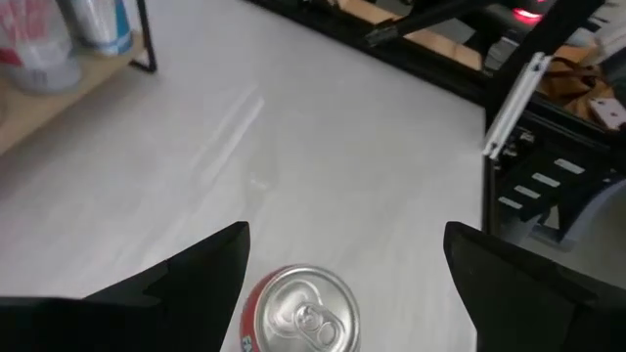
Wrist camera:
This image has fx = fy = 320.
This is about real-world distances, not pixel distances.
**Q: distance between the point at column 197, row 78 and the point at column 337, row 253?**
28 centimeters.

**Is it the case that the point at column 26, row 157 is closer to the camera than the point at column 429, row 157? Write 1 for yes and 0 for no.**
1

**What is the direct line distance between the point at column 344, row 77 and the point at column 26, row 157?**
38 centimeters.

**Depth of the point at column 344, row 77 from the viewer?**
47 centimeters.

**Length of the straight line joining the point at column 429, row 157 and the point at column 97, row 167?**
38 centimeters.

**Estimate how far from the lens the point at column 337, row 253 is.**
31 centimeters.

